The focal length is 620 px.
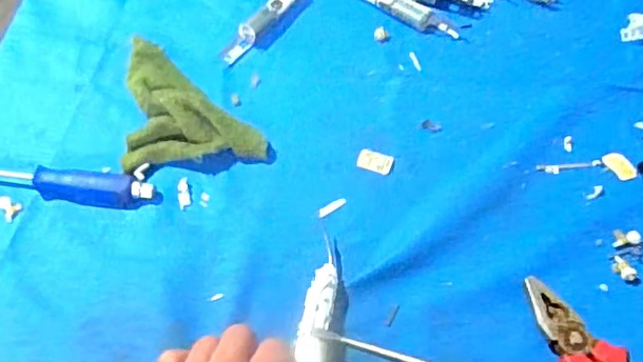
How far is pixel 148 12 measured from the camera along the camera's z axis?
1.916 feet

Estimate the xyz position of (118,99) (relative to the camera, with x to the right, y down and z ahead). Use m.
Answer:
(-0.173, -0.070, 0.517)

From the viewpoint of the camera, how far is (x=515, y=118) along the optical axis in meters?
0.513

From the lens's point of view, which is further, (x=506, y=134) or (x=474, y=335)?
(x=506, y=134)

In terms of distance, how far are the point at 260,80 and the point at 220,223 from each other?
148 mm

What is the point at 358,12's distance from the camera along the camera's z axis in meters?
0.576

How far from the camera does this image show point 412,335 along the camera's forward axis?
0.399 meters

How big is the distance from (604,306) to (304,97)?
27.6cm

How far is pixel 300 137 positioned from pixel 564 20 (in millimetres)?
277

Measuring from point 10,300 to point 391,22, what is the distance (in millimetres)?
390

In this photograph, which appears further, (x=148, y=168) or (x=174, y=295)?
(x=148, y=168)

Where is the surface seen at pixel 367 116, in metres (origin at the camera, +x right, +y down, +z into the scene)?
(0.038, -0.054, 0.514)

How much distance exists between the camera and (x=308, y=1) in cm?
58.1

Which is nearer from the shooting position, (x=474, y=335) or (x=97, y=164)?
(x=474, y=335)

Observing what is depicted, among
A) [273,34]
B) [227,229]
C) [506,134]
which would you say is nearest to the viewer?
[227,229]

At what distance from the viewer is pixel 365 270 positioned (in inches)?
16.65

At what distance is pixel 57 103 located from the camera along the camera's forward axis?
512mm

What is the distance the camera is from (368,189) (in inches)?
18.37

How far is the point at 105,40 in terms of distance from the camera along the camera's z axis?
1.829 feet

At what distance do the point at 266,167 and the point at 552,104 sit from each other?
0.808 ft

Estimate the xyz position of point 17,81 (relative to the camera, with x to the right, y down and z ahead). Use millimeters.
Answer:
(-267, -87, 527)

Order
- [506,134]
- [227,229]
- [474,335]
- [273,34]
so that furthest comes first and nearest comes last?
[273,34] → [506,134] → [227,229] → [474,335]

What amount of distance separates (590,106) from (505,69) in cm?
7.6
